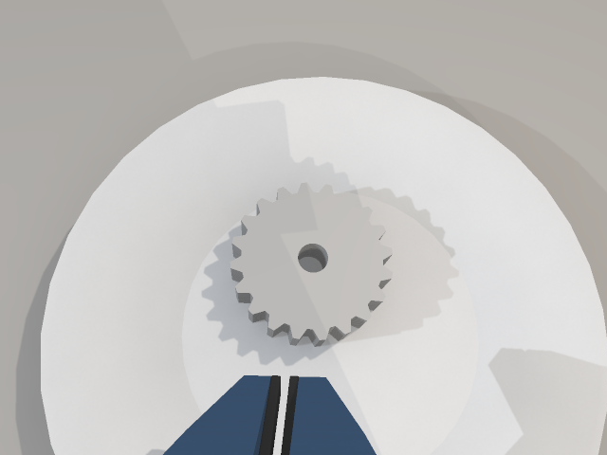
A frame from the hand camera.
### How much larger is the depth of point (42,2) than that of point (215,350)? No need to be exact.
~4 centimeters

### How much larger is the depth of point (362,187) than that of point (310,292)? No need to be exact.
~3 centimeters

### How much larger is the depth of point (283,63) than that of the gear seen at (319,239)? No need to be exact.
~4 centimeters

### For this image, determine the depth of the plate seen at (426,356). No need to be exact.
~20 centimeters

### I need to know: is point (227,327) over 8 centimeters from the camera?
yep

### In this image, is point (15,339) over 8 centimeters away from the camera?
yep

